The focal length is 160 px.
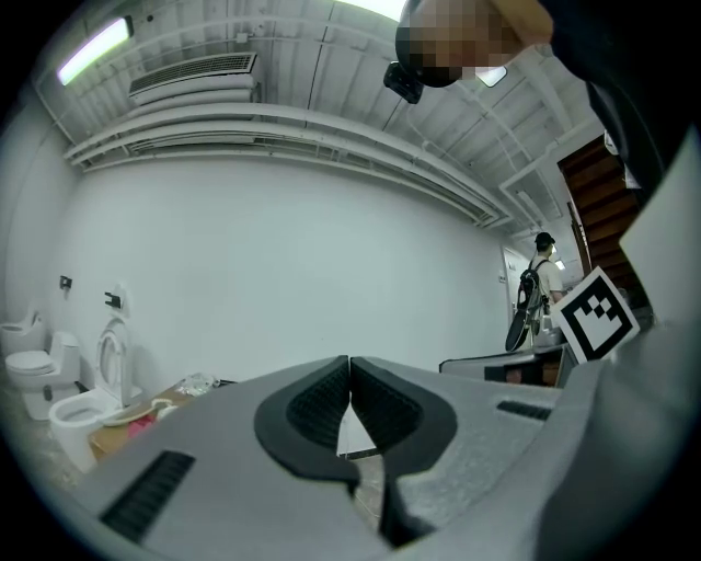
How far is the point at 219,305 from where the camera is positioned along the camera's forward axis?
3.053 ft

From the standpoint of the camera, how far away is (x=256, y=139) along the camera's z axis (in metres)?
1.143

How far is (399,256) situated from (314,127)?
4.408 feet

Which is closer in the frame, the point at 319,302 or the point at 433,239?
the point at 319,302

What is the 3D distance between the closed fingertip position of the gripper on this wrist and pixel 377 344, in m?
1.201

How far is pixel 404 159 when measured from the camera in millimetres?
1250

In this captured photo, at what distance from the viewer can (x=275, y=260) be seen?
1105 mm

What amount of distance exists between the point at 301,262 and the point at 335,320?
1.580ft

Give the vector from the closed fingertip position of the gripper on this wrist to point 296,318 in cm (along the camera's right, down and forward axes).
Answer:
(-35.9, 20.9, 96.2)

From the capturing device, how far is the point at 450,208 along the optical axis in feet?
6.071

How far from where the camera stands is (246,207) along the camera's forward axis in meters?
1.108

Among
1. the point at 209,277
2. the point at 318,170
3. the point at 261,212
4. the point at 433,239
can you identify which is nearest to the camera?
the point at 209,277

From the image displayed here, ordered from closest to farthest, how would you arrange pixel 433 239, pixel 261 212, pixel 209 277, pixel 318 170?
pixel 209 277 → pixel 261 212 → pixel 318 170 → pixel 433 239

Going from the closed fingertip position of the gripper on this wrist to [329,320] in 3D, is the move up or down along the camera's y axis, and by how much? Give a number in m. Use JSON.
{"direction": "down", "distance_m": 0.235}

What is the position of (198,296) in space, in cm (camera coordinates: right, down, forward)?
(-101.1, 11.5, 89.2)

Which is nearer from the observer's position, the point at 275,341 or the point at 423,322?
the point at 275,341

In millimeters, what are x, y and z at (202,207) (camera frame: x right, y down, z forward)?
(-1155, -570, 992)

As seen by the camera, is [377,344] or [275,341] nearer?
[275,341]

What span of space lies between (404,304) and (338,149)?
151.6 cm

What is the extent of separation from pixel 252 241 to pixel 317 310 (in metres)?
0.682

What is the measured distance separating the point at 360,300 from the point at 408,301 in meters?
0.435

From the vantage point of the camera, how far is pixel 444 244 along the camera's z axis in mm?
1654

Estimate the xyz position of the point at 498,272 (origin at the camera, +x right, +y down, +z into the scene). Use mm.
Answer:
(2260, -108, 1975)

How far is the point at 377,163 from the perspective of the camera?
4.680 ft

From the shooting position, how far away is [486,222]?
5.933 ft

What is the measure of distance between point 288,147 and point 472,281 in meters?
2.446

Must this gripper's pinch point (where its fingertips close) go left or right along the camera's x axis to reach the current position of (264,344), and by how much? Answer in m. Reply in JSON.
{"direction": "left", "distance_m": 0.556}
